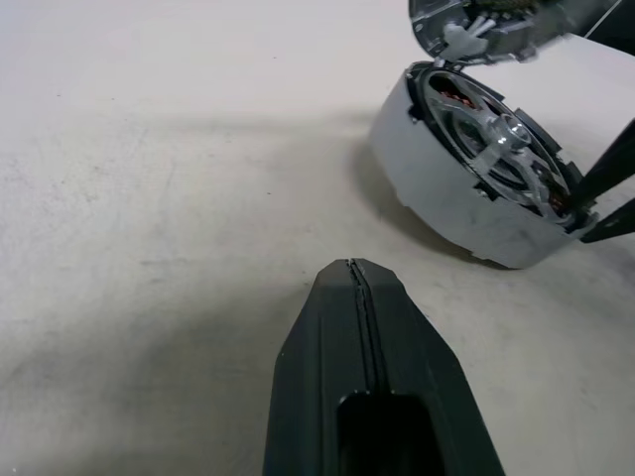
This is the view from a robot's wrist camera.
Q: Say the depth of the surface at (91, 246). [mm] Digits only.
A: 118
Q: If you measured straight from the surface at (8, 445) to the surface at (443, 54) with a ruler, what would you get (mm)? Digits only.
A: 176
Q: Figure out whether the surface at (203, 328) or the surface at (561, 35) is nearer the camera.
A: surface at (203, 328)
Q: How far off is the surface at (44, 353) from the surface at (91, 246) (mm)? Digits only.
A: 37
